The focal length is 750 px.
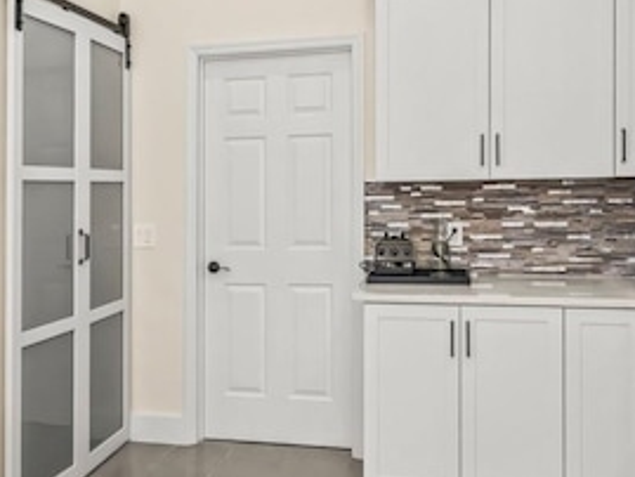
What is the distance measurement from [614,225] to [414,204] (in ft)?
3.13

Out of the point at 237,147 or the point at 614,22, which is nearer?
the point at 614,22

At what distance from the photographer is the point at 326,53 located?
4003 millimetres

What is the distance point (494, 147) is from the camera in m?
3.39

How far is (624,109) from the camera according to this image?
3282 mm

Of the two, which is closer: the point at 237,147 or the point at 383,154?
the point at 383,154

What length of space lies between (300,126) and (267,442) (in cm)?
175

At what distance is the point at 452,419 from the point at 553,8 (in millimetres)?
1843

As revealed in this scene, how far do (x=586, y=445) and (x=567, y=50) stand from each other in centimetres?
168

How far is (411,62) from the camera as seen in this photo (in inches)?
135

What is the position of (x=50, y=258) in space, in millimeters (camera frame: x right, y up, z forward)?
(-1214, -89, 3350)

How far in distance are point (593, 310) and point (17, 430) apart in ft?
7.87

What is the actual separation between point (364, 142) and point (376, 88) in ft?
1.34

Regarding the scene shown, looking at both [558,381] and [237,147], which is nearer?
[558,381]

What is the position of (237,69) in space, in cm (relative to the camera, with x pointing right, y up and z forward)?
(-45, 94, 412)

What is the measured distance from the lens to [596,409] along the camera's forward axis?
3.04 meters

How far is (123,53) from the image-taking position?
4042 millimetres

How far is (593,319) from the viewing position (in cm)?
302

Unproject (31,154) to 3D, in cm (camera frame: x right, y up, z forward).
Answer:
(-124, 37, 319)

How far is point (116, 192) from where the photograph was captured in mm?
4005

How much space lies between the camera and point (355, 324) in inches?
157
